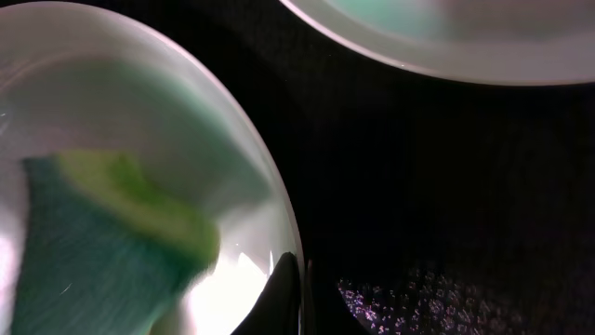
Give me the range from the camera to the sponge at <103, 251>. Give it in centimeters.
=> The depth is 12.0 cm.
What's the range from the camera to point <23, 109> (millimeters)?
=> Roughly 122 mm from the viewpoint.
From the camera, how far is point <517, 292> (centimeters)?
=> Approximately 8.8 cm.
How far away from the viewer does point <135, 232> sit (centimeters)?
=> 11.6 cm, roughly.
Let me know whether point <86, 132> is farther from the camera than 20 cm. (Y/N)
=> N
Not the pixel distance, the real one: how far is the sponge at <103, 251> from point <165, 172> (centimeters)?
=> The distance is about 4.4 cm.
